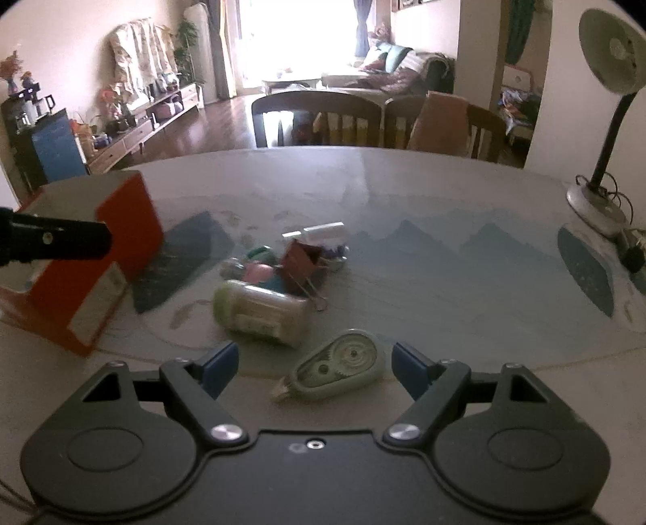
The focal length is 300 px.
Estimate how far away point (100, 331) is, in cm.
27.6
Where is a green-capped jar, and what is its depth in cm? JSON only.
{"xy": [263, 313], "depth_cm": 24.7}
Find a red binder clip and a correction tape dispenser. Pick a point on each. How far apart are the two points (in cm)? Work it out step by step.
Red binder clip: at (303, 255), depth ~ 27.7 cm
Correction tape dispenser: at (343, 366), depth ~ 23.9 cm
Difference in the image plane ~ 9.9 cm
Depth difference = 27.7 - 23.9 = 3.8 cm
Total distance = sqrt(difference in the image plane**2 + depth difference**2) = sqrt(9.9**2 + 3.8**2) = 10.6 cm
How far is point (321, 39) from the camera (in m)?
3.470
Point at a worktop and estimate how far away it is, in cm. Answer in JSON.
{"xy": [444, 283], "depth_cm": 31.5}
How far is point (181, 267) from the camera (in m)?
0.346
